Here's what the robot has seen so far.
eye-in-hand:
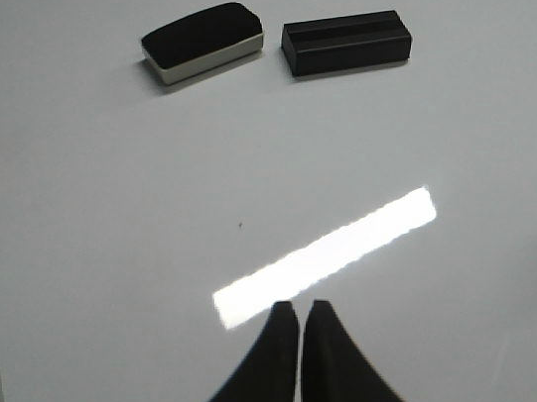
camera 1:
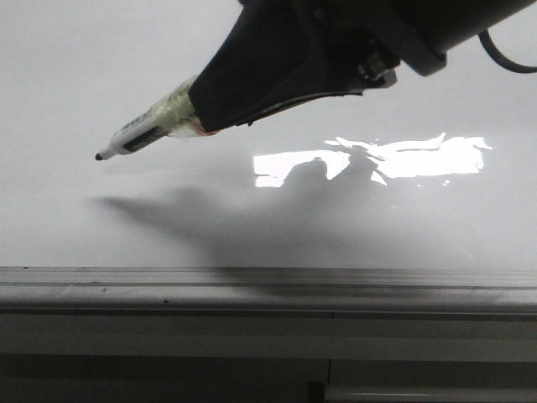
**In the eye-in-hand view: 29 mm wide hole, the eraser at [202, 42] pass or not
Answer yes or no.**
No.

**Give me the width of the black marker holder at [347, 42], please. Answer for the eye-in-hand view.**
Approx. 54 mm.

